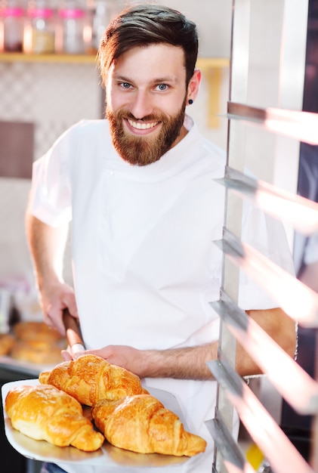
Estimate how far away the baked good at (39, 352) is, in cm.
311.5
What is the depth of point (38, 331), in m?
3.219
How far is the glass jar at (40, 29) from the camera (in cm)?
323.0
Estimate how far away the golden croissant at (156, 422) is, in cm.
93.3
